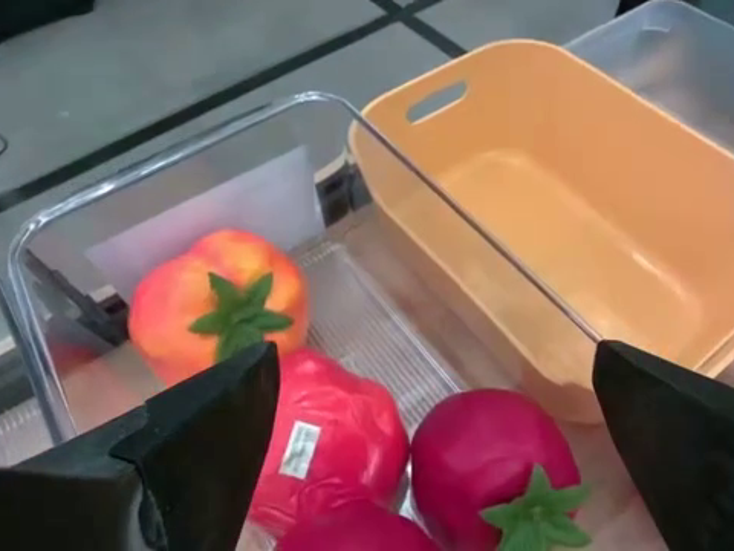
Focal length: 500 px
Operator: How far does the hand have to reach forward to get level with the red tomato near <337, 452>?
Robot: 2.1 inches.
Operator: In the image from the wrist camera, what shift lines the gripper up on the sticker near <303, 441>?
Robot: Left: 1.7 inches; down: 2.5 inches.
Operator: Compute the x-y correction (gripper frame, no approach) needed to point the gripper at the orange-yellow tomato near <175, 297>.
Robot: Left: 4.0 inches; down: 0.9 inches.
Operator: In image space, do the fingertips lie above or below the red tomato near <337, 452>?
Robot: Above.
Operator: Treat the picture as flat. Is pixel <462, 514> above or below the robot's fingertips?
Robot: Below.
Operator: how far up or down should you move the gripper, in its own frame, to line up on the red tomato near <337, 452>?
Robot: Down: 2.6 inches.
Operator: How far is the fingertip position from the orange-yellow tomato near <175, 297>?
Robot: 5.6 inches.
